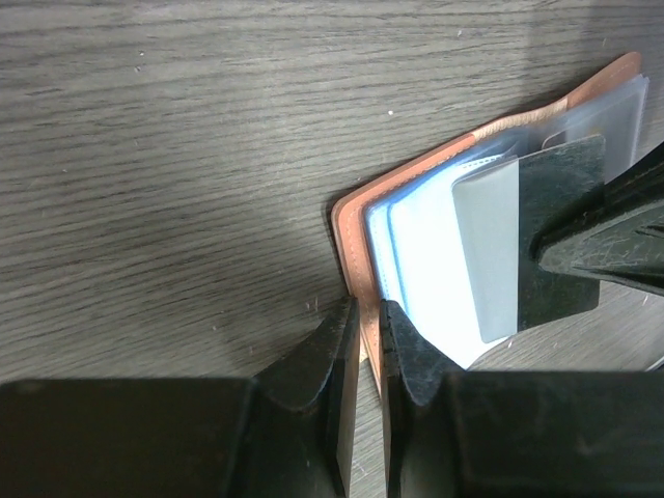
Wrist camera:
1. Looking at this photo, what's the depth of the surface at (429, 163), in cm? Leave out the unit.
14.3
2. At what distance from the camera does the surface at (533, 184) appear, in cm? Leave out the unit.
15.7
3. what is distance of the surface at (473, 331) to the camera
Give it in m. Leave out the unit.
0.188
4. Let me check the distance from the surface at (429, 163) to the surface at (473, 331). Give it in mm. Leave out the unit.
83
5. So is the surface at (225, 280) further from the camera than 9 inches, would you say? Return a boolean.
False
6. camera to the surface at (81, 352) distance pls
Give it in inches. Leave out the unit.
4.4
